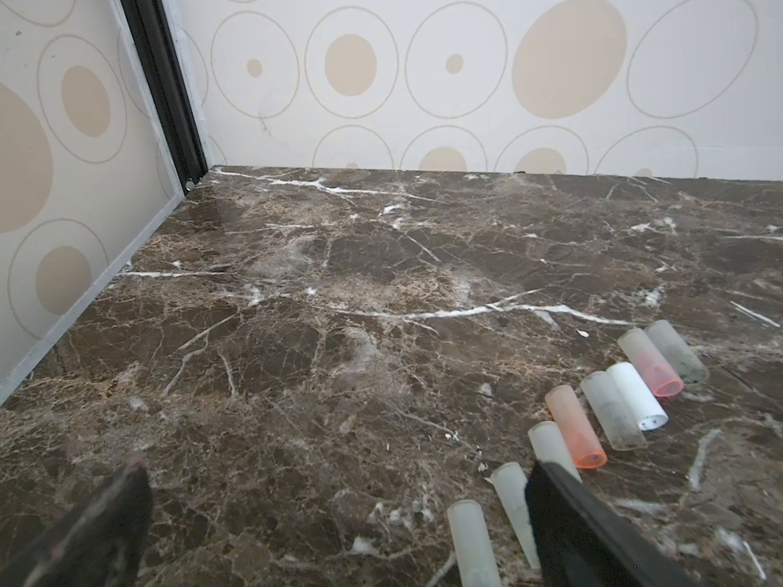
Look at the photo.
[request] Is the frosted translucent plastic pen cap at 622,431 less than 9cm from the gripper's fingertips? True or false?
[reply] false
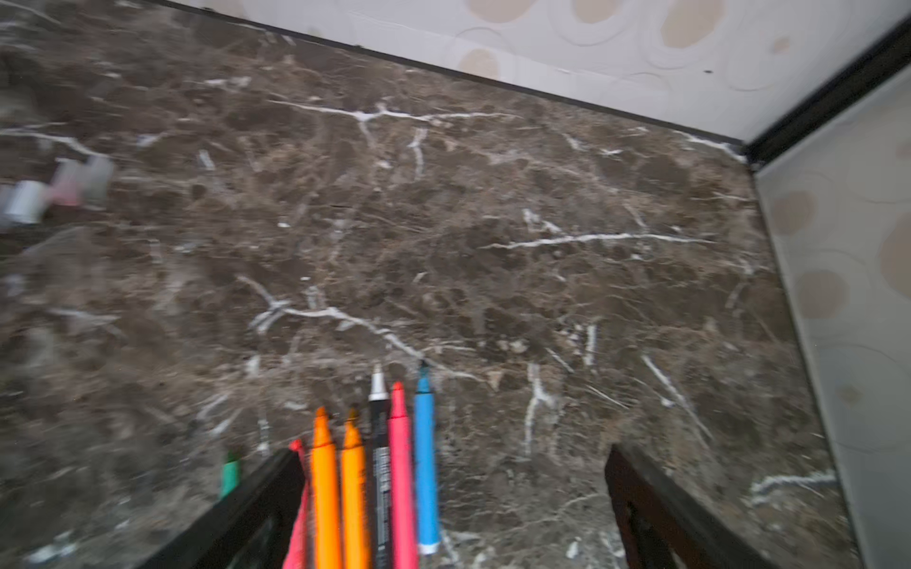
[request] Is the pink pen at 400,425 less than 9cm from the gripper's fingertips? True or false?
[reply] false
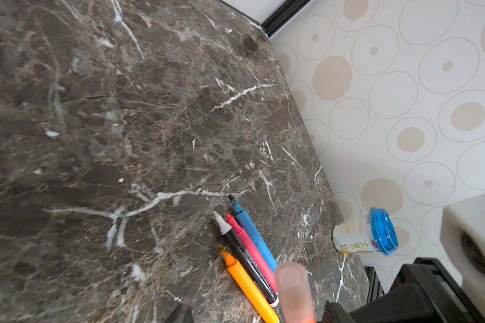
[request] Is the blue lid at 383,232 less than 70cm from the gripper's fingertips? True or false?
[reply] true
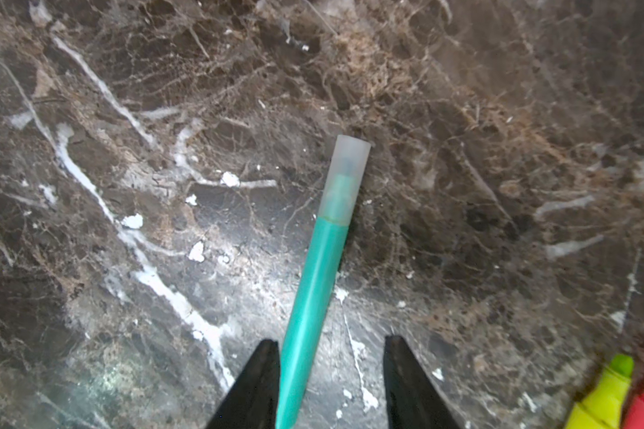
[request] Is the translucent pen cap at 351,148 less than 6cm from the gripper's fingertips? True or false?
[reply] false
